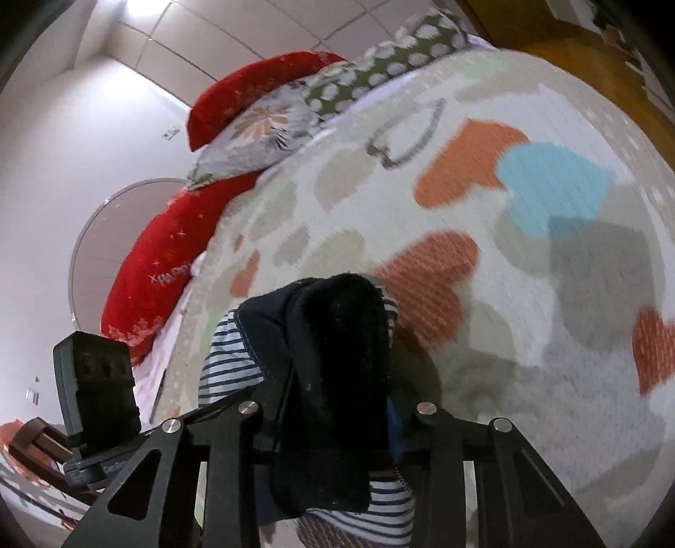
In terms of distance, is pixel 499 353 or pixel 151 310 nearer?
pixel 499 353

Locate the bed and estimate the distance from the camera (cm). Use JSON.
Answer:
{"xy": [527, 252], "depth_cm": 12.1}

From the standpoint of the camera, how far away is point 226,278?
46.2 cm

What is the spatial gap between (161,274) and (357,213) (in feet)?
2.37

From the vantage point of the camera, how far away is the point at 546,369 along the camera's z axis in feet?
0.30

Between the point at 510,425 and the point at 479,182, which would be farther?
the point at 479,182

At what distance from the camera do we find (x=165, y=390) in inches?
17.76

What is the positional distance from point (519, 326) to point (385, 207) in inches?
6.44

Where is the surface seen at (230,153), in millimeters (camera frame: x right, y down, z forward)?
(-281, -370, 594)

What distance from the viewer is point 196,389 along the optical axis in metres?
0.36

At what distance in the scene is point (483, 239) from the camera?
0.480ft

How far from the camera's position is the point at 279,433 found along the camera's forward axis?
6.7 cm

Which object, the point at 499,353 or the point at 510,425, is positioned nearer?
the point at 510,425

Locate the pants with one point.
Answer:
(337, 379)

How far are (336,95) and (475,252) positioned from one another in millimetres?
509

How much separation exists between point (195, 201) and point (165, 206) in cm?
17.1

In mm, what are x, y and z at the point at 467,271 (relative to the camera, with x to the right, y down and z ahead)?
(84, -11, 147)

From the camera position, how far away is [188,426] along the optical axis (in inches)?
2.60

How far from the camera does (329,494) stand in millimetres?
67
